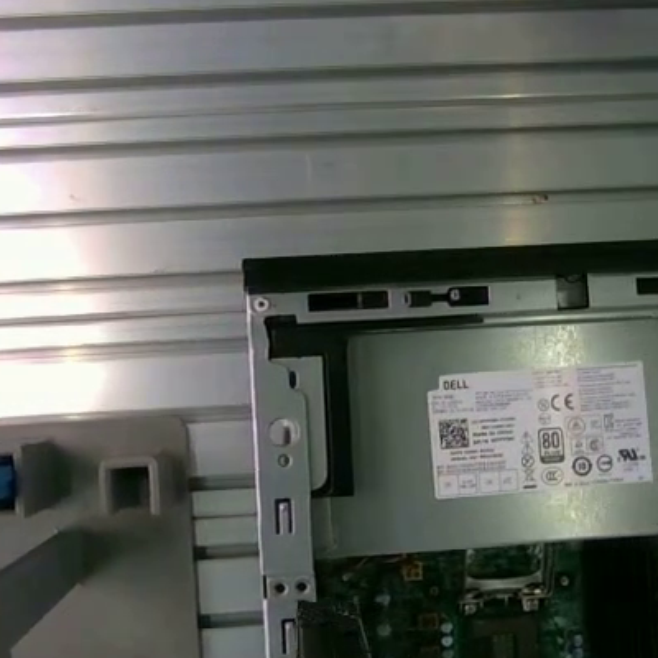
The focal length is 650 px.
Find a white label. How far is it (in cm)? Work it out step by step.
Location: (545, 430)
Edge pixels: (432, 438), (646, 420)
Span in pixels = √((646 − 432)² + (438 − 420)²) = 215 px
Real span ≈ 7.6 cm
Distance = focal length × real span ÷ span in pixels = 650 × 7.6 ÷ 215 = 23.0 cm
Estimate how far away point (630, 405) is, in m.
0.226
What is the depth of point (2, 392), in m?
0.375
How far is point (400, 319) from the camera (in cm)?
21.7
